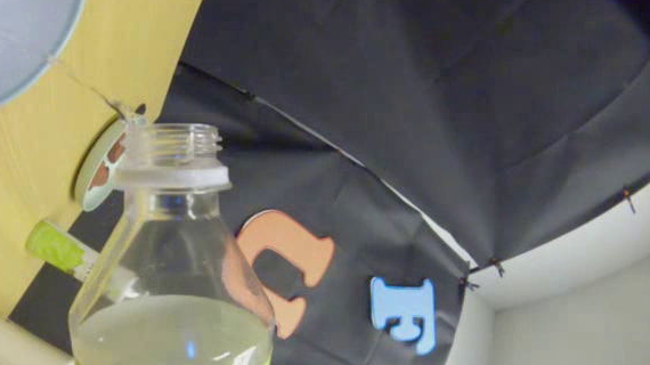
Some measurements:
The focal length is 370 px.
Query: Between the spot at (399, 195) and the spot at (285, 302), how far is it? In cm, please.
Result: About 64.1 centimetres apart.
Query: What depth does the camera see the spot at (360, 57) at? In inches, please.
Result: Looks like 37.4 inches.
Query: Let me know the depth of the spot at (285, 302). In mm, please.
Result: Depth: 830 millimetres.
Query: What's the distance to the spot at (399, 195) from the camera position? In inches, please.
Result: It's roughly 50.6 inches from the lens.
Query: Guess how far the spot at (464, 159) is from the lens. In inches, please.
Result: Its depth is about 45.6 inches.
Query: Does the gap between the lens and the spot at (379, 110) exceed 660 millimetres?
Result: Yes.
